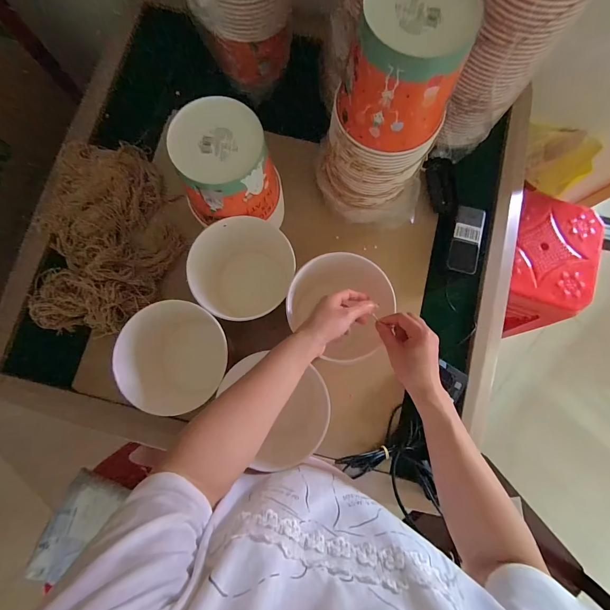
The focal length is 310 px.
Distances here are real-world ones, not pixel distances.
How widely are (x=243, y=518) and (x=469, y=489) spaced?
25.9cm

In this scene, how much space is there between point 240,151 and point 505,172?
0.542m

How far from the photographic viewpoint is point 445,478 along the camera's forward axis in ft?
1.243

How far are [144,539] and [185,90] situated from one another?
841 mm

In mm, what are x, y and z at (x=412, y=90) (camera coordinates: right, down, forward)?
(124, -247, 362)

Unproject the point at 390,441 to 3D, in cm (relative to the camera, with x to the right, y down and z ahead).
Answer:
(15.3, 24.3, 56.2)

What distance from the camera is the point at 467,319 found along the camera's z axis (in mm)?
597

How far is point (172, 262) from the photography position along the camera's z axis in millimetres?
595

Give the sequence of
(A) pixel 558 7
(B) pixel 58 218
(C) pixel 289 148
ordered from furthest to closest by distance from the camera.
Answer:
(C) pixel 289 148 > (B) pixel 58 218 > (A) pixel 558 7

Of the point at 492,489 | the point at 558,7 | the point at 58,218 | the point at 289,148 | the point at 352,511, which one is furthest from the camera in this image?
the point at 289,148

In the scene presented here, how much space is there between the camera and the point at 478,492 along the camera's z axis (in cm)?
35.8

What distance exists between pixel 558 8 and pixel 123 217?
725 mm

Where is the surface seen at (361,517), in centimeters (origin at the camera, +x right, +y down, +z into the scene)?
(5.6, 21.2, 31.4)

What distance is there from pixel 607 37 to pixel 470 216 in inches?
29.37

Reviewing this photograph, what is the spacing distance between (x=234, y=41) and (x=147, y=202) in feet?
1.068

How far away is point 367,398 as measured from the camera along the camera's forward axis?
579 mm

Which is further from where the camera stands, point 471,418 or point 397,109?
point 471,418

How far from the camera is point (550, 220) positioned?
0.803 metres

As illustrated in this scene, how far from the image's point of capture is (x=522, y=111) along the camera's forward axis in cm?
66.2

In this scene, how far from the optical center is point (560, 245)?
0.792 m

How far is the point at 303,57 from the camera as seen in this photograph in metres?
0.609

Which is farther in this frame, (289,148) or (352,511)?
(289,148)

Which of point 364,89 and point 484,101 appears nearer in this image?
point 364,89
